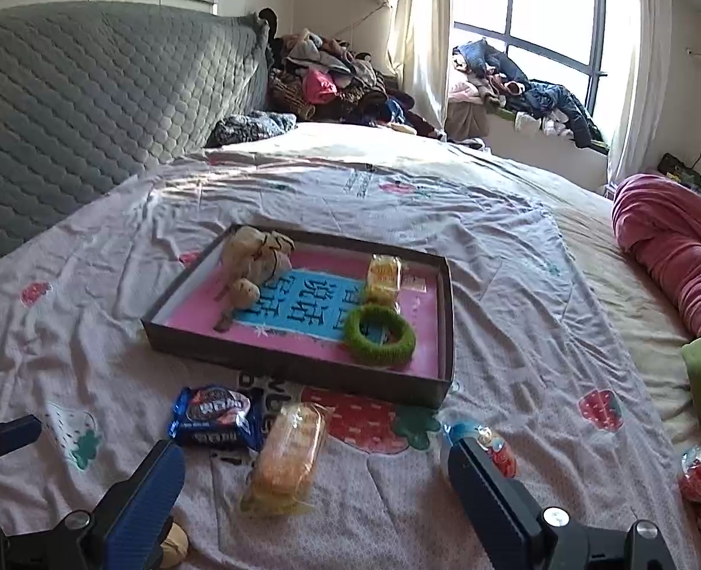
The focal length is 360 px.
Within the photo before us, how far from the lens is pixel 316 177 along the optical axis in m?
0.775

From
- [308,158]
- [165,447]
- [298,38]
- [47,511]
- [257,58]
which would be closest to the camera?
[165,447]

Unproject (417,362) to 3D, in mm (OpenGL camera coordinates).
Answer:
(67, -74, -344)

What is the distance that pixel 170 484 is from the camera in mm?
88

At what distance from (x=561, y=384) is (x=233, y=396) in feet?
1.101

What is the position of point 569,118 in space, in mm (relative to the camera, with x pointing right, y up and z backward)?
(1701, 1361, -2225)

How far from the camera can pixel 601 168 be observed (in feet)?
7.490

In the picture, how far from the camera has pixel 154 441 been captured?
0.236 meters

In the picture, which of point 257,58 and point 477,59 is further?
point 477,59

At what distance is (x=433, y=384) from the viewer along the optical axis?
0.292 m

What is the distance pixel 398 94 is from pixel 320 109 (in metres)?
0.634

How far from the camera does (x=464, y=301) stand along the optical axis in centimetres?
44.4

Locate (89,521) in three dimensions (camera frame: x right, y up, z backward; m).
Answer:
(-0.060, -0.053, -0.054)

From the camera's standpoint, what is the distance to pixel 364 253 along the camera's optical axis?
0.495 metres

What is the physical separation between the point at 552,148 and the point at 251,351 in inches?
113.27

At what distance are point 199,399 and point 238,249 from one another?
0.732ft

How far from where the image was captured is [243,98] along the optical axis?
137.2 centimetres

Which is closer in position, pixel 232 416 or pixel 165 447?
pixel 165 447

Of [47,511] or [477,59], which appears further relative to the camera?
[477,59]

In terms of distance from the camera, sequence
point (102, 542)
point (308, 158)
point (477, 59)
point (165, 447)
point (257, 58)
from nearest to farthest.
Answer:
point (102, 542) < point (165, 447) < point (308, 158) < point (257, 58) < point (477, 59)

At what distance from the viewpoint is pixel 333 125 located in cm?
158.8

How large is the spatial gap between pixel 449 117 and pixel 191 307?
2504 mm

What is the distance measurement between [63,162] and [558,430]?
1000mm
